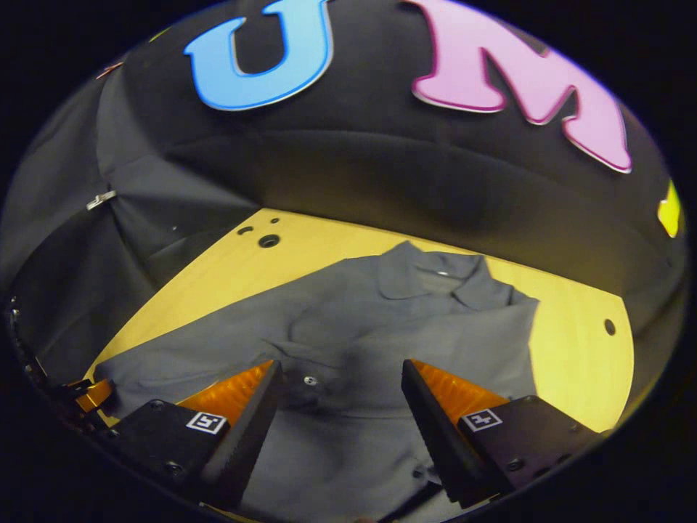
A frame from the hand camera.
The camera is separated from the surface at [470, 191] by 0.33 m.
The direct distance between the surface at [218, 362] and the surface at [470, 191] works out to 0.50 m.
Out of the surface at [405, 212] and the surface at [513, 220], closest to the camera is the surface at [513, 220].
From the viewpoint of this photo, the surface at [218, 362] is 0.27 m away.
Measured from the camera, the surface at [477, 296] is 0.35 m away.
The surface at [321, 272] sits 0.42 m from the camera.
